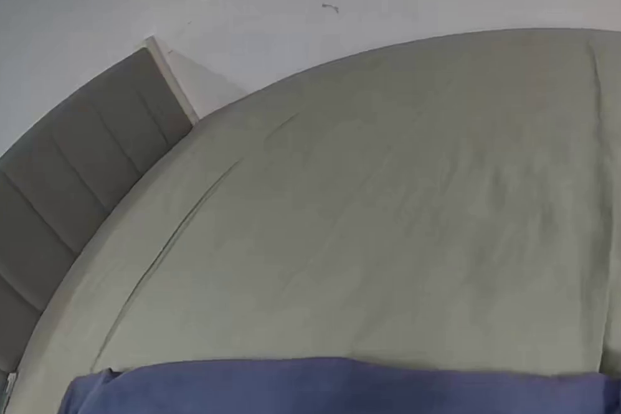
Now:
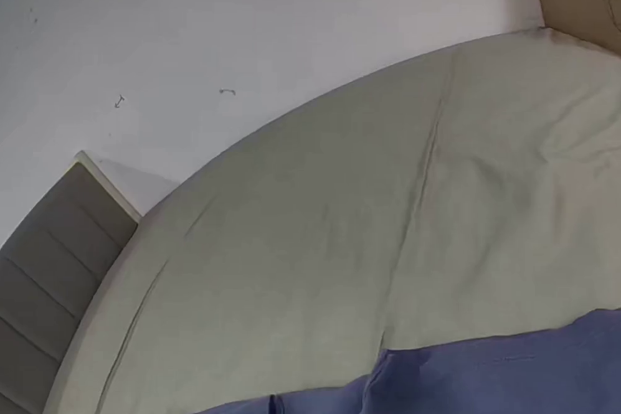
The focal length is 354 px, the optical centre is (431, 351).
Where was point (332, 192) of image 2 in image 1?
[484, 135]
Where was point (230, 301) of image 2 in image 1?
[341, 224]
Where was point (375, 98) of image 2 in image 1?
[507, 55]
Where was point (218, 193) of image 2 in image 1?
[308, 106]
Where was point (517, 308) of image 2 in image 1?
out of view
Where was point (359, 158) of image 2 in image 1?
[511, 109]
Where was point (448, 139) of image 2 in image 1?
[619, 124]
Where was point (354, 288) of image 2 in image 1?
[543, 256]
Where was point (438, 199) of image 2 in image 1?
out of view
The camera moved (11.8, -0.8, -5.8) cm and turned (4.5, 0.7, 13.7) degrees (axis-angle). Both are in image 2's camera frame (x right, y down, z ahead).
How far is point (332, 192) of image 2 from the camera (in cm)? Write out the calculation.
Match in image 1: (484, 135)
Lens distortion: too large to triangulate
Depth ≈ 38.9 cm
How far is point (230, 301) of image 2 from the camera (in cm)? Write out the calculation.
Match in image 1: (341, 224)
Lens distortion: too large to triangulate
Depth ≈ 34.1 cm
